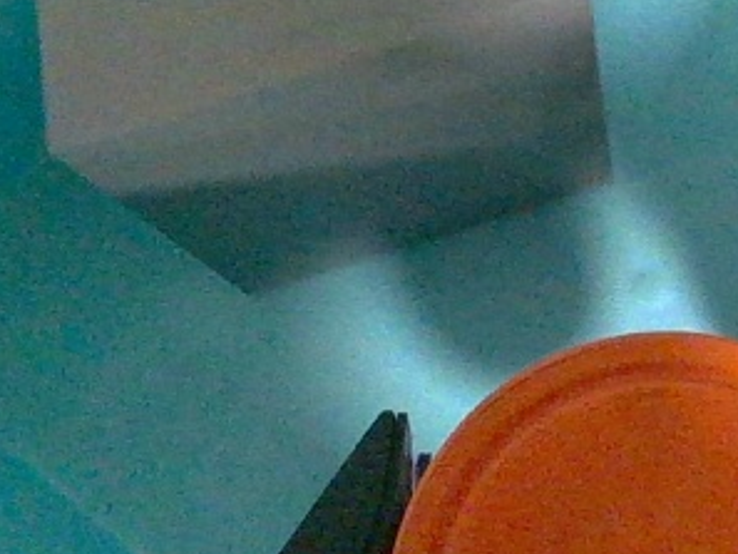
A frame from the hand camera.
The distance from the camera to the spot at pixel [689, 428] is 78 mm.
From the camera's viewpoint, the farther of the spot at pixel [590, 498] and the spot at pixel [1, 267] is the spot at pixel [1, 267].
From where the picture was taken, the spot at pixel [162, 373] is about 235 mm away.
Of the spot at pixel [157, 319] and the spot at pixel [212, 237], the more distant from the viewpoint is the spot at pixel [157, 319].
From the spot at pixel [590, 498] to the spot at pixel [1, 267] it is 204 mm.
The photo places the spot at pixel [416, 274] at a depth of 226 mm.
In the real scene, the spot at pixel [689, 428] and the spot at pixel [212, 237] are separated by 133 mm, point to point.
